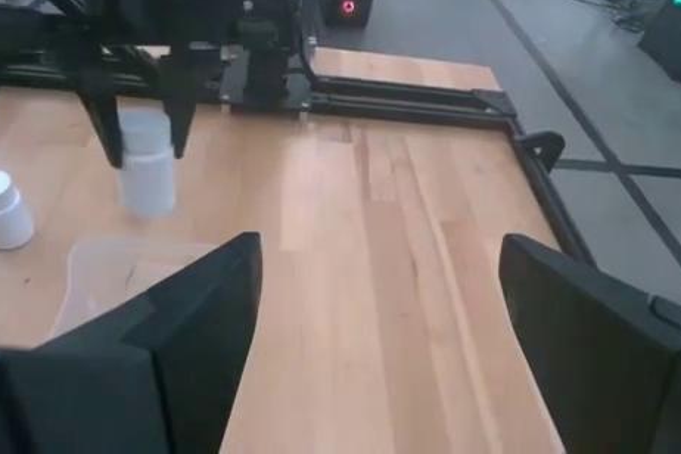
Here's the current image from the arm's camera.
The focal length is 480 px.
Between the lone bottle located at (x=0, y=208) and the carried bottle located at (x=148, y=174), the one that lies farther from the camera is the lone bottle.
The span of the carried bottle located at (x=148, y=174) along its longest direction is 3.1 in.
The real width of the carried bottle located at (x=148, y=174) is roughly 1.4 in.
The real-world distance between the carried bottle located at (x=148, y=174) and the lone bottle located at (x=0, y=208) is approximately 7.7 in.
